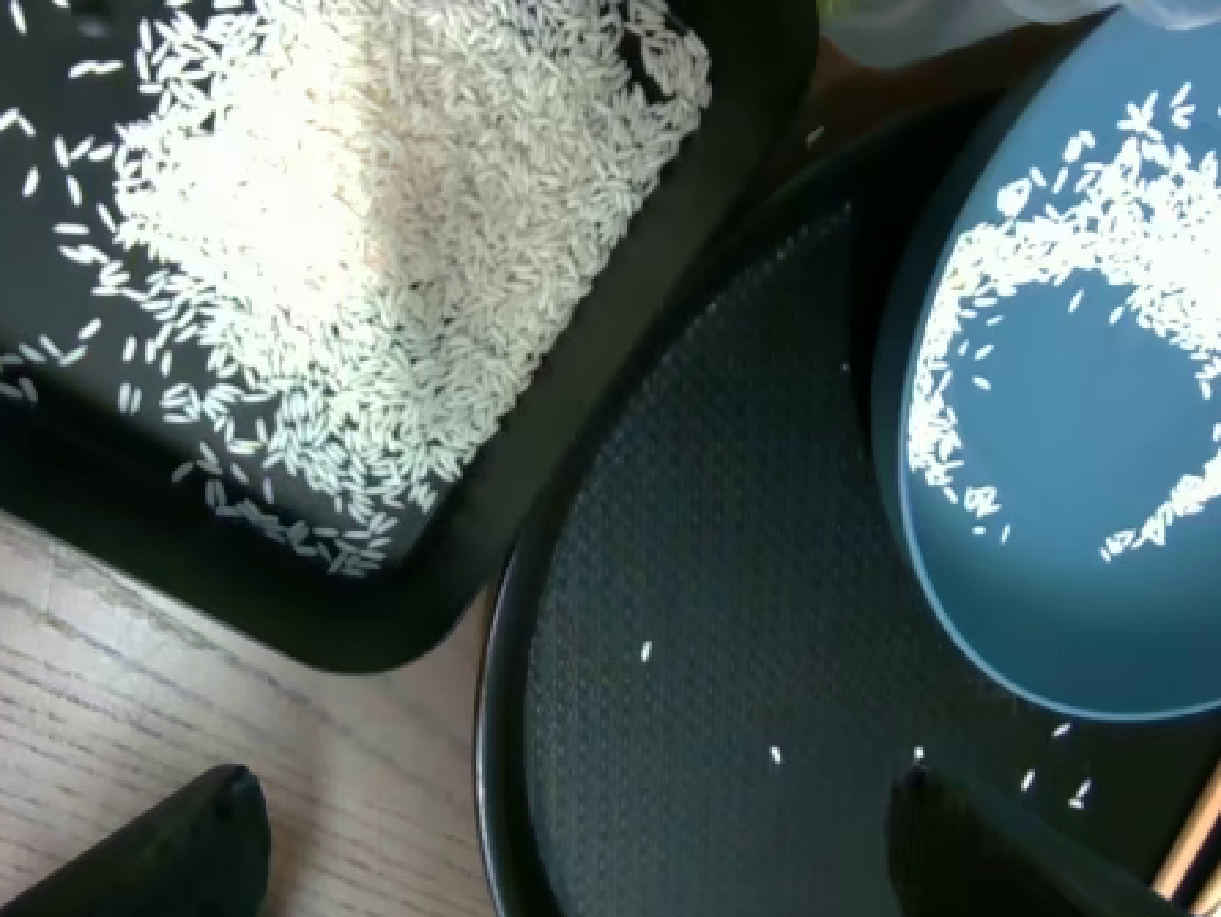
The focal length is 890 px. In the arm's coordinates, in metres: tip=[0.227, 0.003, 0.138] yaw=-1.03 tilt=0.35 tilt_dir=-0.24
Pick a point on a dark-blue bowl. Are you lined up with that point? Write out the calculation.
Dark-blue bowl: pixel (1142, 633)
Where the gripper would land: (436, 511)
Offset right in the image: about 0.213 m
Offset up in the image: about -0.043 m
Image right, in the arm's axes = (cos(yaw), sin(yaw)) = (cos(-1.03), sin(-1.03)) = (0.515, -0.857)
Image up, in the arm's axes = (-sin(yaw), cos(yaw)) = (0.857, 0.515)
Move = offset right * image right + offset up * image up = 0.213 * (0.515, -0.857) + (-0.043) * (0.857, 0.515) = (0.073, -0.205) m
New position = tip + move = (0.227, 0.003) + (0.073, -0.205) = (0.300, -0.202) m
Length of the move = sqrt(0.073^2 + (-0.205)^2) = 0.218 m
Lined up (within 0.02 m)? 0.218 >= 0.02, so no
